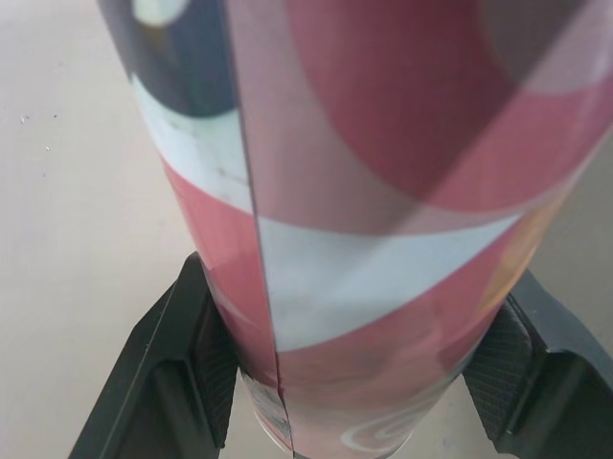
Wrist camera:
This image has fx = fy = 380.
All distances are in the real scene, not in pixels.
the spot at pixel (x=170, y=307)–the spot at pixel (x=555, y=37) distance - 6.4 centimetres.
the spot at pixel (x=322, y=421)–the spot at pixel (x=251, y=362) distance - 1.7 centimetres.
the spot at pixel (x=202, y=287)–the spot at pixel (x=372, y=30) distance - 4.9 centimetres.
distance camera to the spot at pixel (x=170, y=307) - 6.4 centimetres.
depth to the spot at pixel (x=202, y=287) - 6.6 centimetres.
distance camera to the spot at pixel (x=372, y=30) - 3.6 centimetres.
